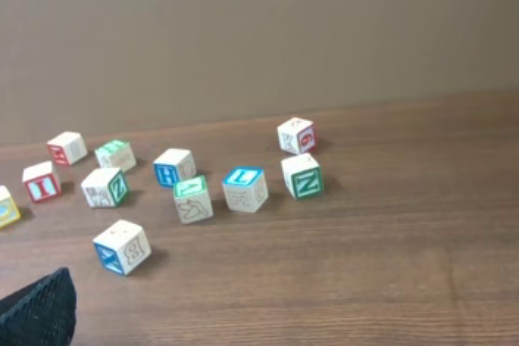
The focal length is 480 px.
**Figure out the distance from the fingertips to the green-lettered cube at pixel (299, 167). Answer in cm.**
roughly 35.8 centimeters

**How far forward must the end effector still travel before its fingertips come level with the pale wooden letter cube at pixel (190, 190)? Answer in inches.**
12.0 inches or so.

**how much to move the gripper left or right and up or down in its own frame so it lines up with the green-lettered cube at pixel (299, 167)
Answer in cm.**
In the tool frame, pointing the fingers straight at the green-lettered cube at pixel (299, 167) calls for a shift of 0.9 centimeters left and 15.4 centimeters down.

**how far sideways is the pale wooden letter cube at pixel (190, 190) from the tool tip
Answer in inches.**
For the pale wooden letter cube at pixel (190, 190): 4.3 inches left.

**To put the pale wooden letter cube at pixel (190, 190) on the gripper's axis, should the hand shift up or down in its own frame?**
In the gripper's own frame, pointing straight at the pale wooden letter cube at pixel (190, 190) requires the gripper to move down.

